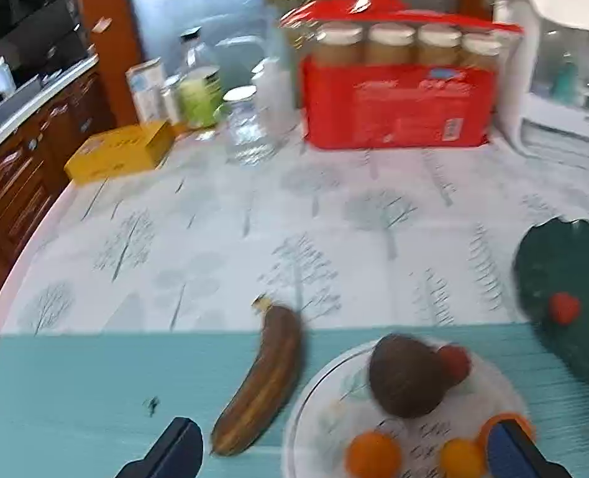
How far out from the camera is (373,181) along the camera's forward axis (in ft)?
1.644

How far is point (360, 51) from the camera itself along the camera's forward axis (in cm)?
45.6

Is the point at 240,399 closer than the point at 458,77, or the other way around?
the point at 240,399

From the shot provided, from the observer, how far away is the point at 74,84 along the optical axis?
1.597 meters

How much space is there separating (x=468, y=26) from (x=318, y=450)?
1.774 ft

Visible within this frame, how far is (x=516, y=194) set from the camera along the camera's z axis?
1.521ft

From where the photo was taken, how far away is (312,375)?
303 millimetres

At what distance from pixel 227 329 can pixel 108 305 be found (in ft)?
0.507

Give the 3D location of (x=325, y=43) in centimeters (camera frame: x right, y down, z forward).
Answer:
(3.2, -25.4, 44.3)

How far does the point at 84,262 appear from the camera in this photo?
453 millimetres

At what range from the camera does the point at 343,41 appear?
440mm

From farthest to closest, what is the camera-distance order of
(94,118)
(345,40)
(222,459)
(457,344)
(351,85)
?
(94,118), (351,85), (345,40), (457,344), (222,459)

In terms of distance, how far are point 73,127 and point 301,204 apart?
166.7cm

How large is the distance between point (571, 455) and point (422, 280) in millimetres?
222

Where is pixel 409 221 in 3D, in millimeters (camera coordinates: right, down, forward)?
(133, -23, 434)

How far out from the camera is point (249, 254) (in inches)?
16.47

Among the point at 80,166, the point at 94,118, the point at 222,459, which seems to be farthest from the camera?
the point at 94,118

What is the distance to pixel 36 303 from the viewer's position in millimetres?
413

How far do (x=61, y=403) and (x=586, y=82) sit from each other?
802 mm

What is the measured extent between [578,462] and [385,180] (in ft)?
1.320

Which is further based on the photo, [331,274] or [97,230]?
[97,230]

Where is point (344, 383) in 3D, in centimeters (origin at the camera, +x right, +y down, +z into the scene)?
(4.0, 11.7, 29.4)

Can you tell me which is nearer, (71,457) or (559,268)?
(71,457)
